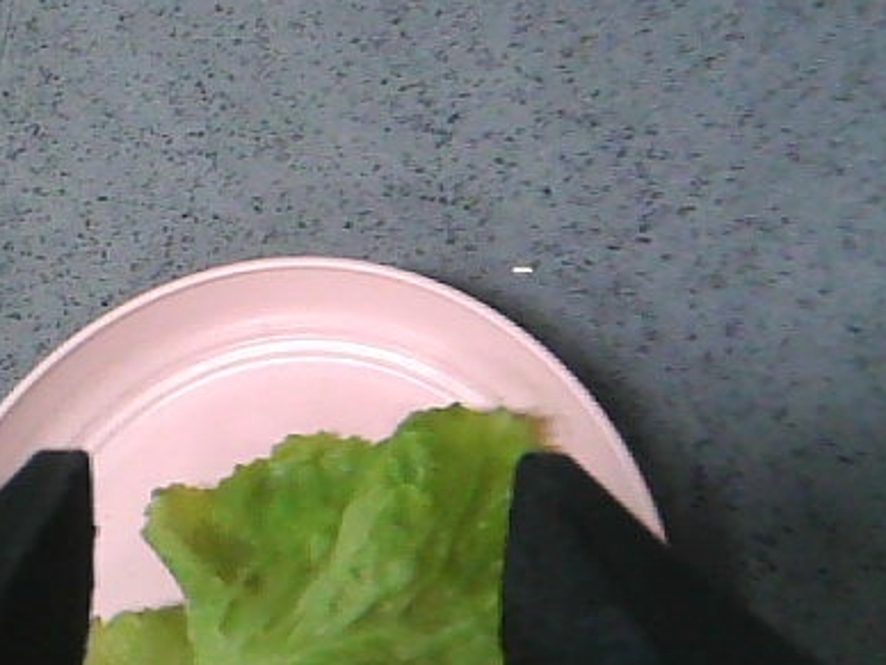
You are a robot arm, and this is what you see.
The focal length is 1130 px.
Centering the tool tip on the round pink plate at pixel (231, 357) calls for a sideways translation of 17 mm left.
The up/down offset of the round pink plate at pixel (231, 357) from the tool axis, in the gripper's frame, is 70 mm down.
